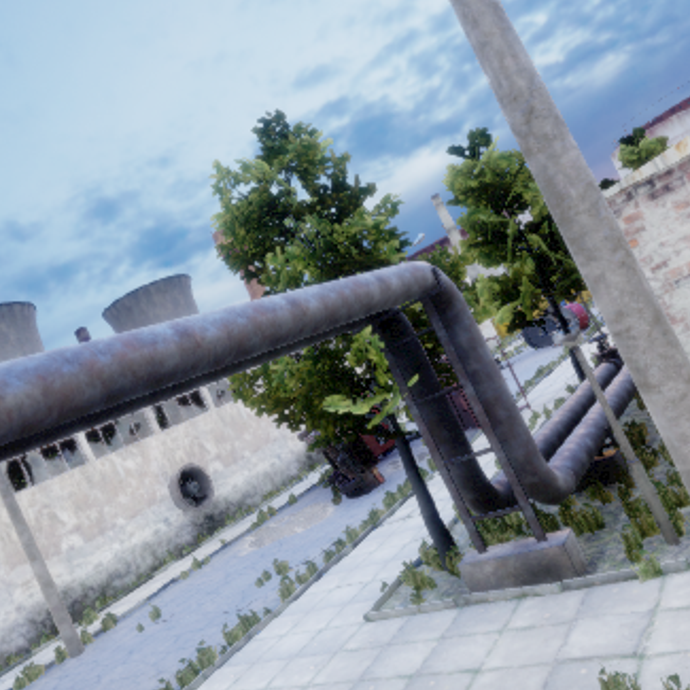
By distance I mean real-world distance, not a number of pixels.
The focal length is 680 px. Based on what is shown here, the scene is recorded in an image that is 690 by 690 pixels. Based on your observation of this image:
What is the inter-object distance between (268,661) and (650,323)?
31.5 ft

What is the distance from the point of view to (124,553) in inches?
1037

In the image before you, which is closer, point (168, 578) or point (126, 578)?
point (168, 578)

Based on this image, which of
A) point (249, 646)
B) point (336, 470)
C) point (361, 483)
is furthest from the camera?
point (336, 470)

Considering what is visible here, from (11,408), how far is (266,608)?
1170 cm

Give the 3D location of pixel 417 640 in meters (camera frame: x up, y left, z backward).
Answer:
(-4.63, -1.06, -10.67)

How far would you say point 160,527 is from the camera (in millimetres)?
28315

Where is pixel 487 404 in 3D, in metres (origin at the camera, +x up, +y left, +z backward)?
(-1.00, -2.17, -11.45)

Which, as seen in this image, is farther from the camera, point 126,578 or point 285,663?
point 126,578

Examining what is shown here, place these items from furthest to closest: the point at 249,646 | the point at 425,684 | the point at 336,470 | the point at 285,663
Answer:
the point at 336,470 → the point at 249,646 → the point at 285,663 → the point at 425,684

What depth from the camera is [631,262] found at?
226 inches

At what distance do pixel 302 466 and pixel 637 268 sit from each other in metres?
33.2

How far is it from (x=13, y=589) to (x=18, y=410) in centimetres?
2171

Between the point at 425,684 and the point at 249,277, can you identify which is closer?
the point at 425,684

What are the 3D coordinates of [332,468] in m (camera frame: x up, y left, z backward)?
(-6.22, 0.84, -33.87)

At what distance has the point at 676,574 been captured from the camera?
381 inches

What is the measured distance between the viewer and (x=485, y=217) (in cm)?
2470

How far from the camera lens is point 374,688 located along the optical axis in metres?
9.58

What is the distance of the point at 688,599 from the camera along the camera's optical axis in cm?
888

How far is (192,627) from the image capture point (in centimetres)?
1658

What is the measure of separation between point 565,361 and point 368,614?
27.1 meters

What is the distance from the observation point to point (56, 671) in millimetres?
17735

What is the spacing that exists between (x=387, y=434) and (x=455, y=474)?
52.5 inches
